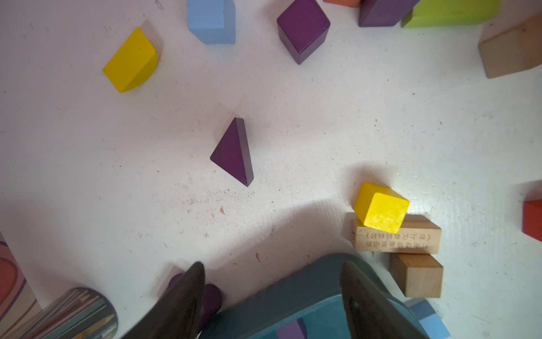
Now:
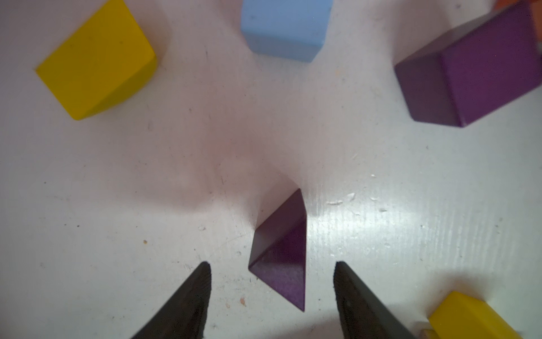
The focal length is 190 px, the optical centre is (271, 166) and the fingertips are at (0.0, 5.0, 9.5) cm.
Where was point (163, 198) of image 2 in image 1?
[167, 139]
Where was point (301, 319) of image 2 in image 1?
[263, 220]
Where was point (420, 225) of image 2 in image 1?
[323, 133]
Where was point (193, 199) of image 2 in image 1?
[183, 137]
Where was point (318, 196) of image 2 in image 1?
[255, 122]
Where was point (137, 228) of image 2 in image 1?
[153, 162]
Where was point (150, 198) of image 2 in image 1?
[159, 140]
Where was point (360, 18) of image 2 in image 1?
[255, 15]
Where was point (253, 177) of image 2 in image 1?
[215, 116]
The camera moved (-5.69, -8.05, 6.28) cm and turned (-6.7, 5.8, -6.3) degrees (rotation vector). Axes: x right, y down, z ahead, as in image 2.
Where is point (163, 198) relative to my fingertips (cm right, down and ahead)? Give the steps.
Same point in image 1: (167, 139)
Lens distortion: small
Corrected for the turn = (167, 139) rotated by (6.7, -5.8, 6.3) degrees = (142, 100)
Disparity in y = 100 - 198 = -98 px
Pixels from centre = 100 - 166 = -66 px
Depth = (focal length * move down - pixels from centre * move ahead) / disparity = (190 * (-8.05) - (-66) * 6.28) / (-98) = (-1529.5 - (-414.48)) / (-98) = -1115.02 / (-98) = 11.4 cm
Right of the camera = (x - centre x) * depth / focal length = (163 - 271) * 11.4 / 190 = -6.5 cm
Down from the camera = (y - centre y) * depth / focal length = (198 - 166) * 11.4 / 190 = 1.9 cm
From the fingertips = (right, down, depth) - fingertips = (-6.5, 1.9, 11.4) - (0.0, 5.0, 9.5) = (-6.5, -3.1, 1.9) cm
Would the fingertips close on that exact spot? no
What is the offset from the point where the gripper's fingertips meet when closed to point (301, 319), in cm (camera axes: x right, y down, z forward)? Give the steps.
Same point in image 1: (263, 220)
Lens distortion: small
Corrected for the turn = (263, 220) rotated by (6.7, -5.8, 6.3) degrees = (239, 195)
Disparity in y = 195 - 319 = -124 px
Pixels from centre = 195 - 166 = 29 px
Depth = (focal length * move down - pixels from centre * move ahead) / disparity = (190 * (-8.05) - 29 * 6.28) / (-124) = (-1529.5 - 182.12) / (-124) = -1711.62 / (-124) = 13.8 cm
Right of the camera ≈ 2.2 cm
Down from the camera ≈ 10.4 cm
From the fingertips = (right, down, depth) - fingertips = (2.2, 10.4, 13.8) - (0.0, 5.0, 9.5) = (2.2, 5.4, 4.3) cm
Would the fingertips close on that exact spot? no
